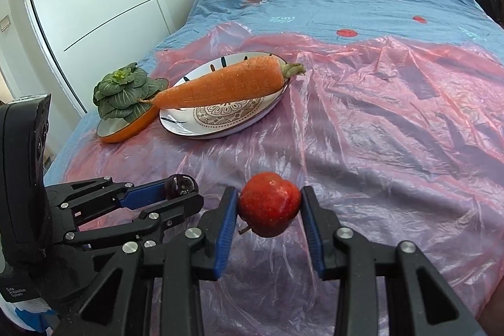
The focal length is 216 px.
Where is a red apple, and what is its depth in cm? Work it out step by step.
Location: (269, 202)
Edge pixels: (243, 186), (292, 221)
Apparent size = √((292 - 243)² + (221 - 186)²) = 60 px
Real size ≈ 3.1 cm
Depth = focal length × real size / apparent size = 216 × 3.1 / 60 = 11.2 cm
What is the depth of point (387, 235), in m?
0.112
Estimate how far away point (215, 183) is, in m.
0.188
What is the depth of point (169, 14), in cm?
106.1
